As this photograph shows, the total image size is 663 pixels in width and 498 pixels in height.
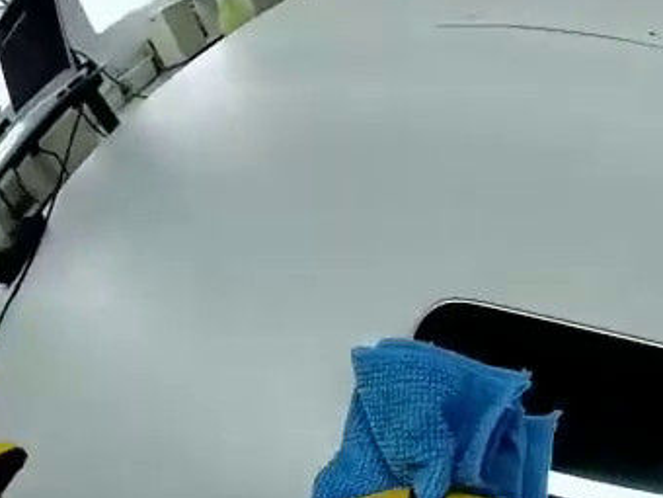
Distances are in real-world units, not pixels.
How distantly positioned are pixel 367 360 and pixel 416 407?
2.3 cm

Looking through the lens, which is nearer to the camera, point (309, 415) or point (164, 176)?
point (309, 415)

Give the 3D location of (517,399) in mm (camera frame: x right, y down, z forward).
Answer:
(53, 43, 103)

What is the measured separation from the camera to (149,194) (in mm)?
359

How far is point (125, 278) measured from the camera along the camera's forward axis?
28.1 centimetres

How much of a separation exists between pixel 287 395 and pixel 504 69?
0.303 meters

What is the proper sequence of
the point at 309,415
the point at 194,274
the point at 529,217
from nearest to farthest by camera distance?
the point at 309,415
the point at 529,217
the point at 194,274

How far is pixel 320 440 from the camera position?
151 mm

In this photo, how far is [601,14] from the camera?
0.363 metres

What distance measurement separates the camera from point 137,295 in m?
0.261

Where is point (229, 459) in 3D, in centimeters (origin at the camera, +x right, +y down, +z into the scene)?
(-4.8, 8.9, 15.9)

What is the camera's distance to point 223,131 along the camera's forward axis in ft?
1.263

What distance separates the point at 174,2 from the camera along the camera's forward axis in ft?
12.169

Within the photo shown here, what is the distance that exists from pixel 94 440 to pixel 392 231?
0.692 ft

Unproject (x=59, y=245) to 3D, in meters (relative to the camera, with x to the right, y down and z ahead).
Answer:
(-0.311, -0.017, 0.392)

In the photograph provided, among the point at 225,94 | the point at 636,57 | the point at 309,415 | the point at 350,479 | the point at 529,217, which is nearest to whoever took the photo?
the point at 350,479

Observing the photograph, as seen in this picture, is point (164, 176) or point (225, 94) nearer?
point (164, 176)

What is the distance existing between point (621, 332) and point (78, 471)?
0.292 metres

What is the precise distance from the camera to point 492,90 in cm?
28.3

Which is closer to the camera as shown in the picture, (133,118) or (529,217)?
(529,217)

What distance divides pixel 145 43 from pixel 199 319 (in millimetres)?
5068

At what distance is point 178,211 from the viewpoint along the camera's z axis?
1.022ft

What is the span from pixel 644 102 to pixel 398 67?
21.9 cm
